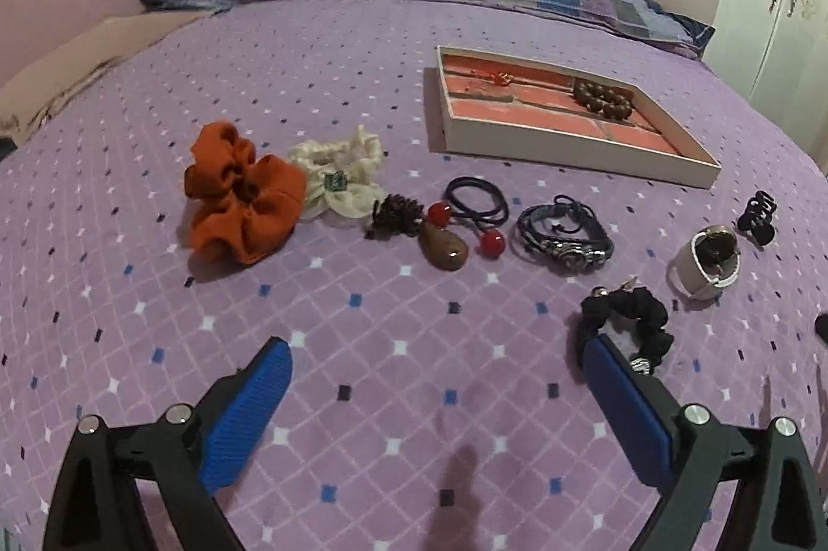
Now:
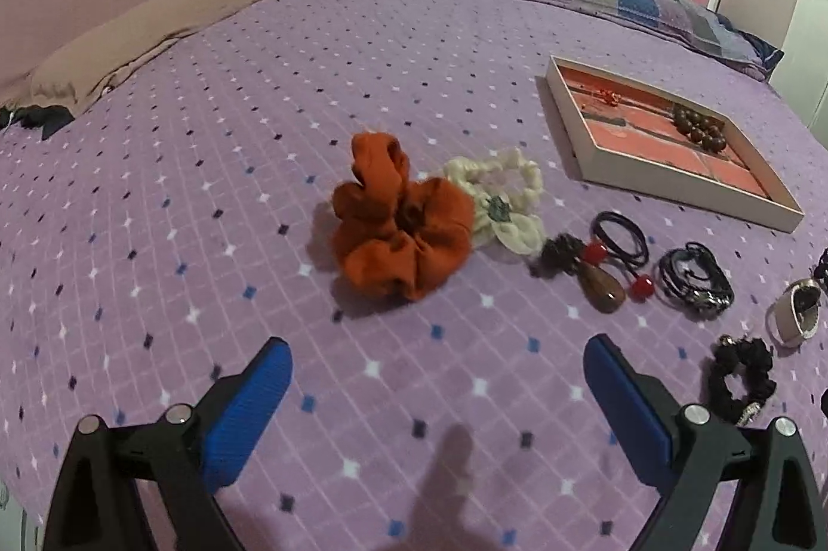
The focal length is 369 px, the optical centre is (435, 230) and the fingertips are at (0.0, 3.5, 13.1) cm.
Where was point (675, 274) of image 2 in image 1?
[534, 229]
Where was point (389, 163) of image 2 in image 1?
[223, 145]
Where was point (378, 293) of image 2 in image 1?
[209, 256]
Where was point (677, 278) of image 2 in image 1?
[536, 232]
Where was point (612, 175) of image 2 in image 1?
[475, 143]
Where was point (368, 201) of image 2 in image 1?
[201, 177]
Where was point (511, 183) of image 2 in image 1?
[354, 157]
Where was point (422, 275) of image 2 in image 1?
[249, 239]
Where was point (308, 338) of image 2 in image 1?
[164, 301]
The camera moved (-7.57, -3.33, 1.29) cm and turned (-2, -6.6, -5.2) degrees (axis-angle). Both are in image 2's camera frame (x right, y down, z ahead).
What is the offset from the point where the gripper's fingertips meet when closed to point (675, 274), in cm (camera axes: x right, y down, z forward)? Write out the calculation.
Match in image 1: (534, 229)
Lens distortion: too large to triangulate
Depth by eye: about 21.9 cm
Right of the camera: about 16.9 cm
Down from the camera: about 3.1 cm
From the fingertips = (right, down, depth) - fingertips = (16.9, 3.1, 21.9) - (0.0, 3.5, 13.1) = (16.9, -0.4, 8.8) cm
If I closed now, would that point be between the fingertips? no
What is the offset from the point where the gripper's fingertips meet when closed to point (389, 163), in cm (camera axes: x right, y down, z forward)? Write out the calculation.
Match in image 1: (223, 145)
Lens distortion: too large to triangulate
Depth by eye: about 18.3 cm
Right of the camera = (x - centre x) * depth / focal length = (389 - 435) * 18.3 / 369 = -2.3 cm
Down from the camera = (y - centre y) * depth / focal length = (163 - 230) * 18.3 / 369 = -3.3 cm
From the fingertips = (right, down, depth) - fingertips = (-2.3, -3.3, 18.3) - (0.0, 3.5, 13.1) = (-2.3, -6.8, 5.2) cm
If I closed now, would that point be between the fingertips? no
